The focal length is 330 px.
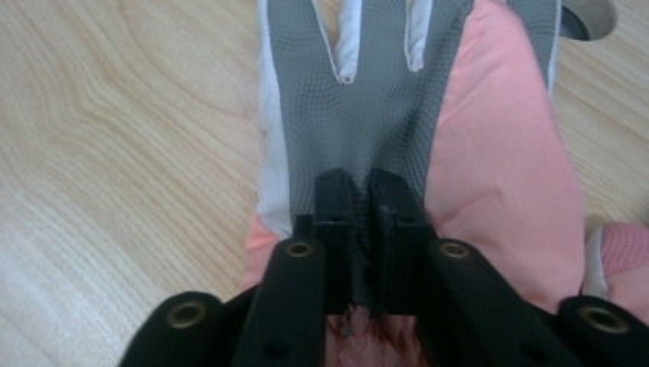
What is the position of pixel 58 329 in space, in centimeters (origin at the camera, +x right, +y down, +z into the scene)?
(-8.4, 4.6, 10.4)

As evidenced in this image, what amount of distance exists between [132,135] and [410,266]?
0.116 meters

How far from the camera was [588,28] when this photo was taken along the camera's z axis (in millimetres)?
175

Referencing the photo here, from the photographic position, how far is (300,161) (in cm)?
9.9

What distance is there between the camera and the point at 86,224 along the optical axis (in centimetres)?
11.6

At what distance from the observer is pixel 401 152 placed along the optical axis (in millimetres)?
108

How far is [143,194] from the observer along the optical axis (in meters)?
0.122

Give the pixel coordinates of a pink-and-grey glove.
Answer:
[473, 144]

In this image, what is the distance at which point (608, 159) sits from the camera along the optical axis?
0.467 ft

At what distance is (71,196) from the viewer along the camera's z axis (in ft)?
0.392

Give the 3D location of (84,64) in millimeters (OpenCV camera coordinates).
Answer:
(-101, -50, 140)

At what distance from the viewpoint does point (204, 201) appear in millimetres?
123

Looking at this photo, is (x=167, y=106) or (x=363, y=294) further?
(x=167, y=106)

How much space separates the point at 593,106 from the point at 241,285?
0.171m

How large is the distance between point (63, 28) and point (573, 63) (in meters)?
0.236

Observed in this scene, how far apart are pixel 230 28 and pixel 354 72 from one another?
2.78 inches

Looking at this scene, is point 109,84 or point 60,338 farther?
point 109,84

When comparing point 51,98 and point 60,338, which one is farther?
point 51,98
